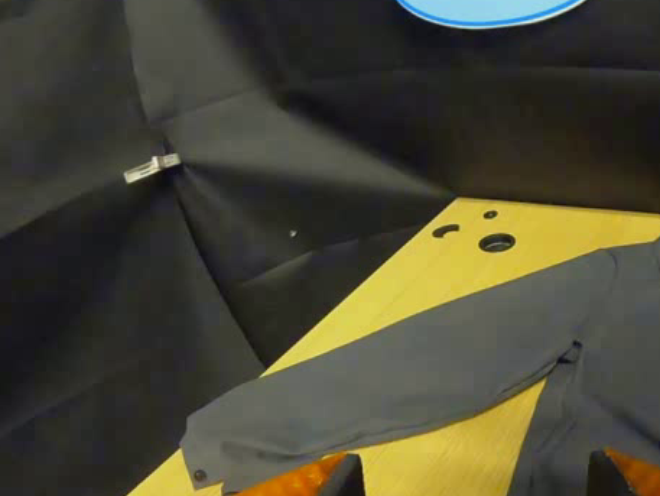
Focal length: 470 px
Q: Give the depth of point (470, 101) relative to the camera. (in inches) A rough figure will do. Leave out the unit.
A: 23
Q: Give the depth of the wooden table seen at (445, 489) relative to the camera. (in inches) A rough figure will do. Leave out the unit.
A: 12
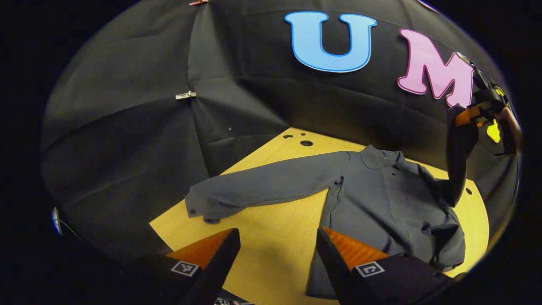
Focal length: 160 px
Q: Give the depth of the yellow wooden table seen at (279, 235) relative to the camera. (in inches) A rough figure will do. Leave out the unit.
A: 11
Q: Give the depth of the garment seen at (380, 195) relative to the camera. (in inches) A rough figure will do. Leave out the unit.
A: 14
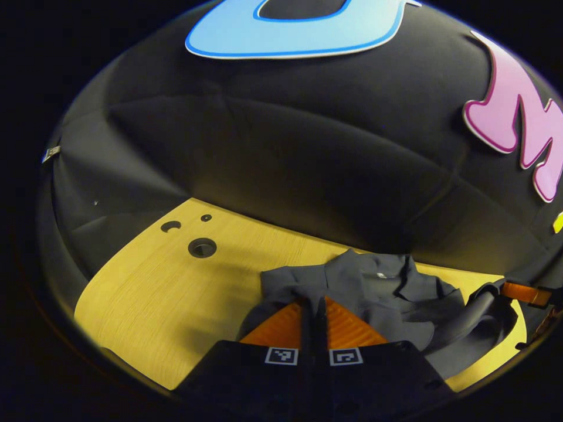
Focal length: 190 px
Q: Give the depth of the wooden counter seen at (175, 293) relative to the camera. (in inches) A rough figure will do. Leave out the unit.
A: 9
Q: Give the depth of the dark collared shirt seen at (375, 293) relative to the camera. (in inches) A rough figure will do. Leave out the unit.
A: 10
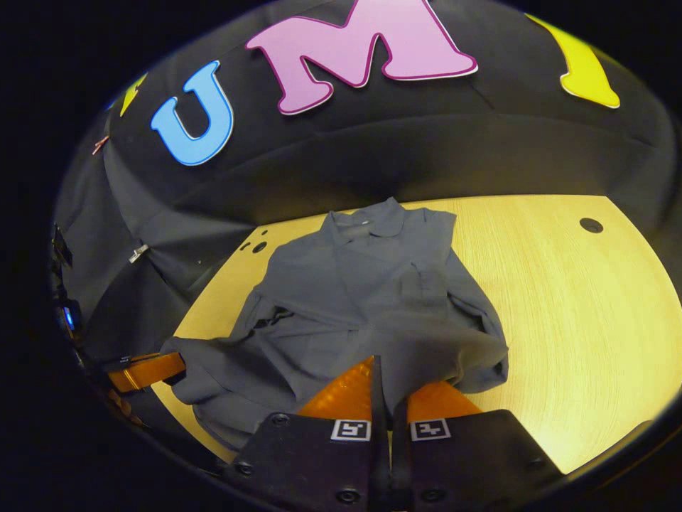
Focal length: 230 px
Q: Give the depth of point (361, 235) relative to the camera. (in inches) A rough figure will do. Leave out the unit.
A: 19
Q: Give the depth of the dark grey shirt seen at (360, 298) relative to the camera. (in inches) A rough figure will do. Leave out the unit.
A: 12
